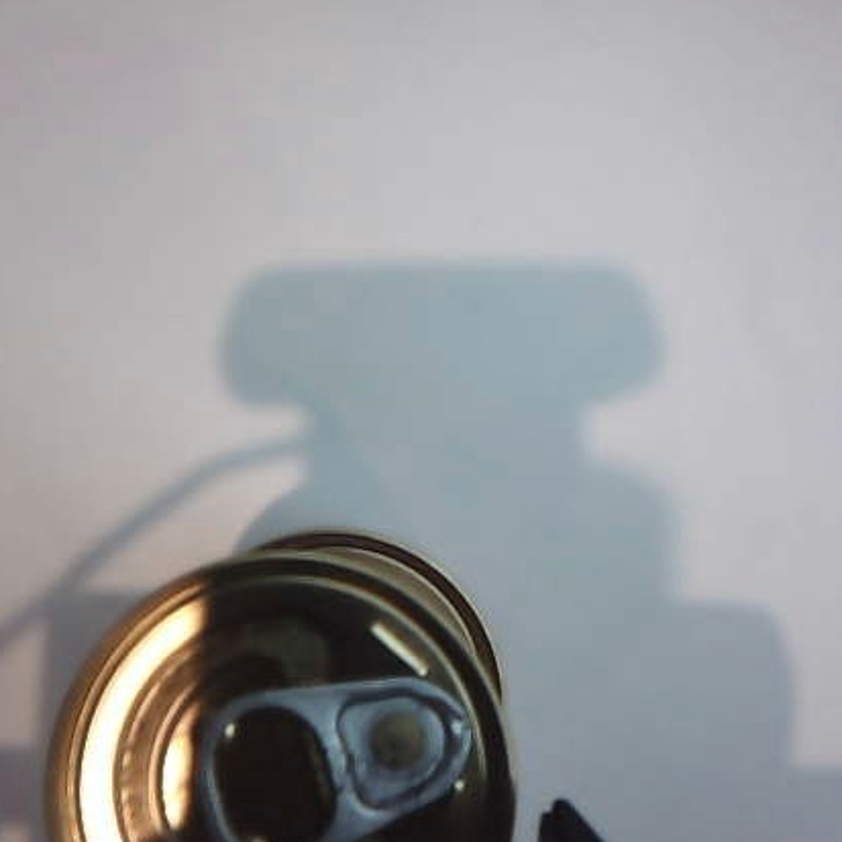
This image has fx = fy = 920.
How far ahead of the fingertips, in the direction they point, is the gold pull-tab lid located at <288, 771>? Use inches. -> About 0.5 in.
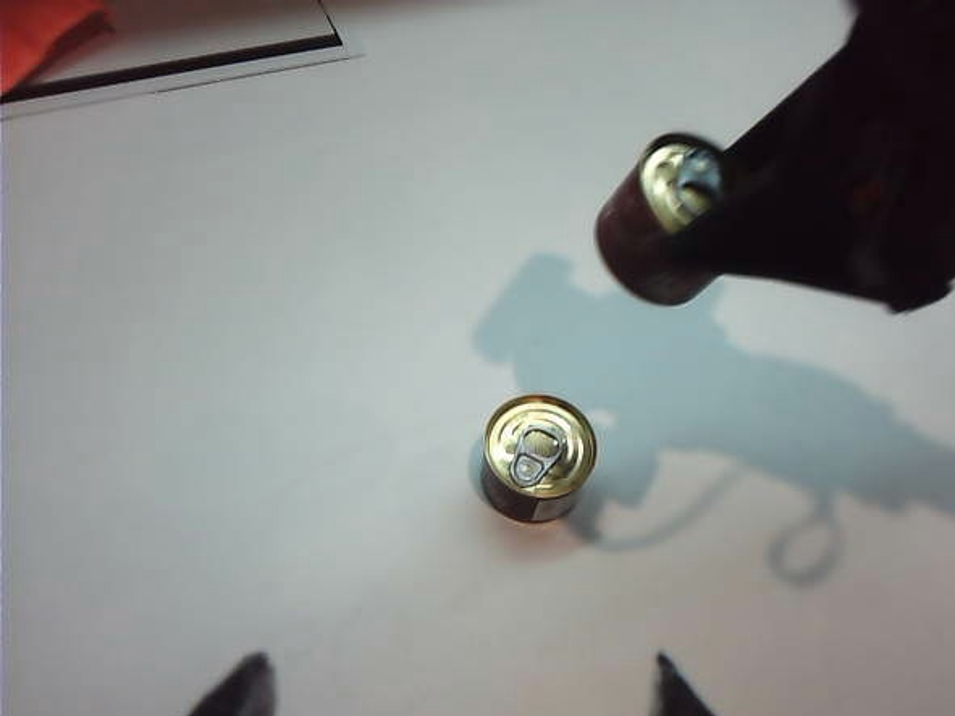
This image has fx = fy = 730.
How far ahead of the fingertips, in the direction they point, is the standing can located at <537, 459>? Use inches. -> About 8.3 in.
